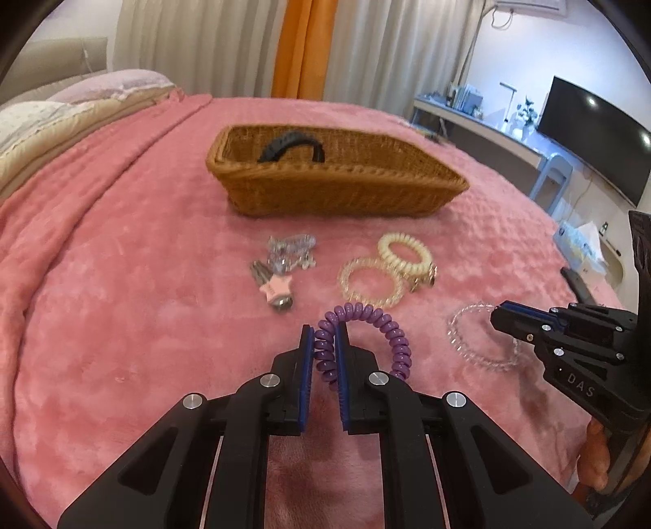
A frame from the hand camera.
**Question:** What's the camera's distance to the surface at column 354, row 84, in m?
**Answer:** 1.654 m.

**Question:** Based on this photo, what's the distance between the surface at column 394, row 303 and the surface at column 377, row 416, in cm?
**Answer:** 11.9 cm.

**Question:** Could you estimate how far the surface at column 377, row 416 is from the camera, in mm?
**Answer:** 64 mm.

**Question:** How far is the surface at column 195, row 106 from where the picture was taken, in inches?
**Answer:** 29.6 in.

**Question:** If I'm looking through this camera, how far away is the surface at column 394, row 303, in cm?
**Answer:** 17.6 cm.

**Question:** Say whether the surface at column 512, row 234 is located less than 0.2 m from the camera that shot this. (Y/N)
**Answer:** N.

